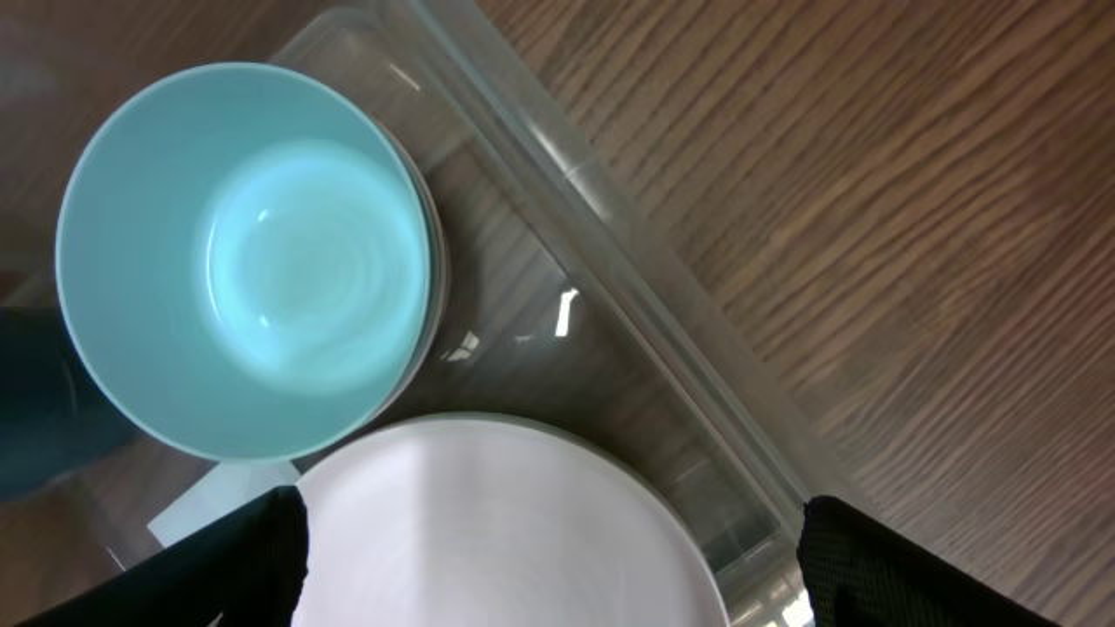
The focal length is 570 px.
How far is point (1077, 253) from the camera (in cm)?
20.8
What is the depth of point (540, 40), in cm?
22.3
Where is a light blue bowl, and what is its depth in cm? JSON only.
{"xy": [246, 237], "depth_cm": 21.4}
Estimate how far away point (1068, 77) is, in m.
0.204
